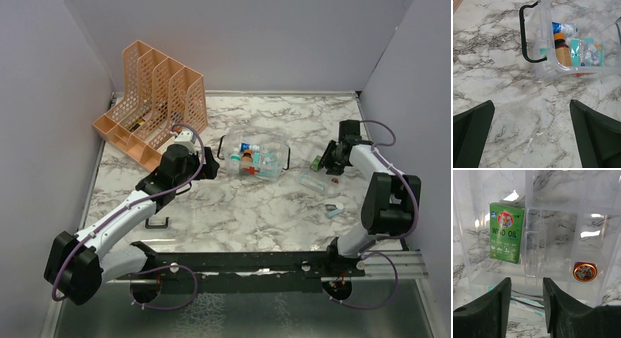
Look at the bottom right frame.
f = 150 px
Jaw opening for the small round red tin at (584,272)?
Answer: ~2.6 centimeters
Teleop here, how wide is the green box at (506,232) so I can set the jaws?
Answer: ~3.2 centimeters
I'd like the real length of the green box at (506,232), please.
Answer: ~5.5 centimeters
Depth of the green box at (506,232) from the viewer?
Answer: ~14.3 centimeters
